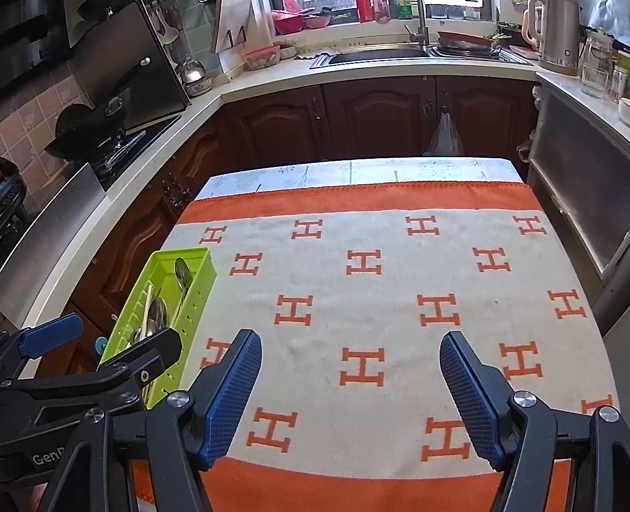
**Question:** what is distance between the spot at pixel (103, 129) and the lime-green utensil tray at (204, 261)
(in cm) A rough figure will do. Just the number.
**Answer:** 62

**Question:** How far do you reckon the spot at pixel (259, 281) is from the spot at pixel (538, 302) in cm? A rough figure will do. Just the number.
**Answer:** 37

**Question:** which of the spot at pixel (259, 281) and the spot at pixel (103, 129) does the camera see from farther away
**Answer:** spot at pixel (103, 129)

**Question:** What's the 3D distance the spot at pixel (409, 272) to the spot at pixel (499, 99) in cm? A rough figure will do. Just the number.
**Answer:** 84

**Question:** Estimate the real-world distance between the spot at pixel (292, 283) and the spot at pixel (572, 324). (in cm) A rough figure will do. Just the number.
**Answer:** 37

**Question:** Tell me: the spot at pixel (499, 99) or the spot at pixel (292, 283), which is nearer the camera?
**Answer:** spot at pixel (292, 283)

**Question:** Depth reading at the lime-green utensil tray at (204, 261) in cm? A rough figure will do. Just the number.
**Answer:** 43

**Question:** Quick one: depth of the spot at pixel (538, 302) in cm? A rough figure will do. Just the number.
**Answer:** 31

